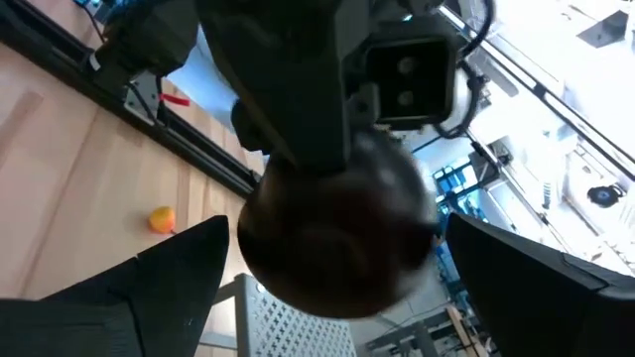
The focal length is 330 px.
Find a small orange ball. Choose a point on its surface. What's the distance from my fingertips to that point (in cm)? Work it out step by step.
Where the fingertips would meet: at (347, 231), depth ≈ 10.9 cm
Small orange ball: at (162, 219), depth ≈ 41.4 cm
Forward = object depth - fingertip depth = 41.4 - 10.9 = 30.5 cm
Right of the fingertips ≈ -20.8 cm
Down from the fingertips ≈ 3.7 cm
Straight-line distance = sqrt(forward^2 + right^2 + down^2) = sqrt(30.5^2 + (-20.8)^2 + 3.7^2) = 37.1 cm
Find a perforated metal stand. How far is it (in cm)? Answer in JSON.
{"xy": [279, 331], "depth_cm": 31.3}
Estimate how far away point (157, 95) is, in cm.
50.8
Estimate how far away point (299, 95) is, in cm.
8.4
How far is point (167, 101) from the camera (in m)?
0.588
